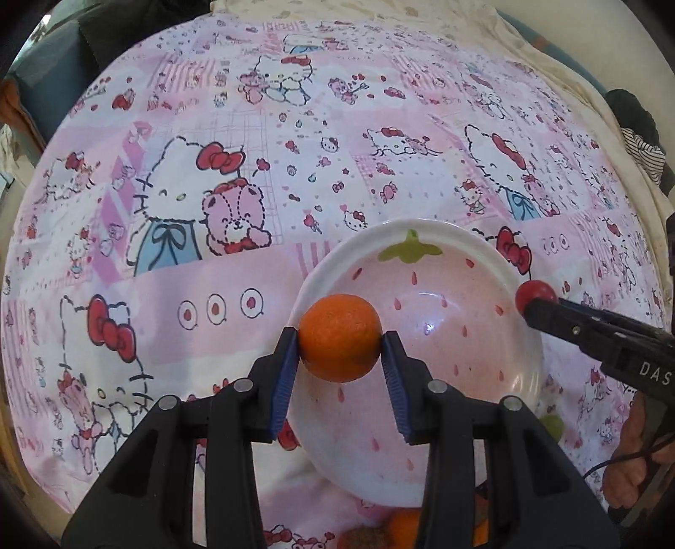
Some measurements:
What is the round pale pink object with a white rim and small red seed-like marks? A strawberry-patterned plate
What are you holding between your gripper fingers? An orange citrus fruit
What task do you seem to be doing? Moving fruit to or from a plate
Ranking the tangerine at x=340, y=337 and the surface at x=147, y=193 by distance from the camera, which comes out farther? the surface at x=147, y=193
How far is the surface at x=180, y=158 from me, looking through this camera? around 17.6 cm
Let me check the distance from the tangerine at x=340, y=337 to the surface at x=180, y=331. around 10.6 cm
What's the depth of the surface at x=176, y=352 in this frame? around 13.5 cm
